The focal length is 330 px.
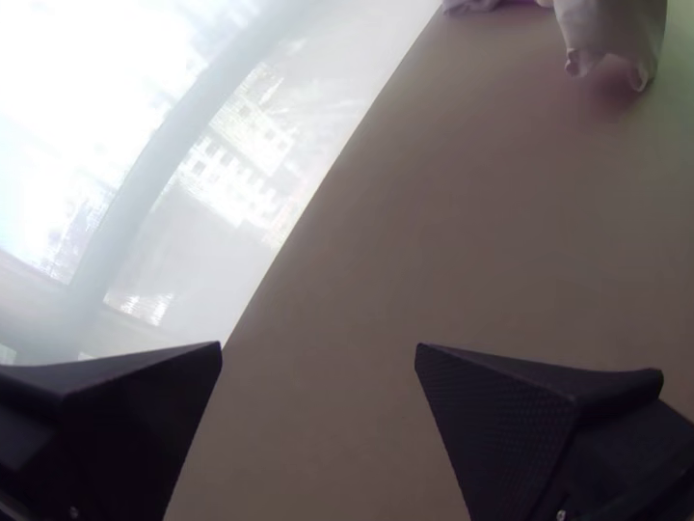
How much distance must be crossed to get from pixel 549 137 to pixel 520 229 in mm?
113

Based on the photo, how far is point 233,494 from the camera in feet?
0.942

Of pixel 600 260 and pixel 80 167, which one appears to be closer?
pixel 600 260

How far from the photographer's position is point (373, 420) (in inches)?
10.12

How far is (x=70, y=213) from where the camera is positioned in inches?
13.32

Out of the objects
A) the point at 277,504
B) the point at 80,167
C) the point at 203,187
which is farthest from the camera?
the point at 203,187

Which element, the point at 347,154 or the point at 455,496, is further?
the point at 347,154

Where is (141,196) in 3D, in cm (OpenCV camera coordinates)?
(-29.4, -9.5, 40.8)

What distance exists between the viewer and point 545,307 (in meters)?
0.221

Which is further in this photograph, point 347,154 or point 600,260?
point 347,154

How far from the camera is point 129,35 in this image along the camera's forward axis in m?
0.318

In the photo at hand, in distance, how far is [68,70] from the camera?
27.5 cm

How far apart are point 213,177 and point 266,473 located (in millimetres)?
415

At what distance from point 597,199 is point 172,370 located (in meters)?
0.315

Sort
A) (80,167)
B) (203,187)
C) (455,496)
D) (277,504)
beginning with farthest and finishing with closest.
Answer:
(203,187)
(80,167)
(277,504)
(455,496)

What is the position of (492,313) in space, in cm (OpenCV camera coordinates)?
(11.6, 4.1, 24.5)

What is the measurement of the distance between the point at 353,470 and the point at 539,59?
509 millimetres

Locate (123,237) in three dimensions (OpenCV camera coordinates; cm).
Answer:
(-32.1, -3.5, 40.3)

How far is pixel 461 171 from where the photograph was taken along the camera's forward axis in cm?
32.3

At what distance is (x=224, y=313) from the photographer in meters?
0.515

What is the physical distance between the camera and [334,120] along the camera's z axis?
21.97 inches

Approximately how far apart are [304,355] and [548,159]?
0.315 metres

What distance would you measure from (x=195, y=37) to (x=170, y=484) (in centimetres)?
55.0
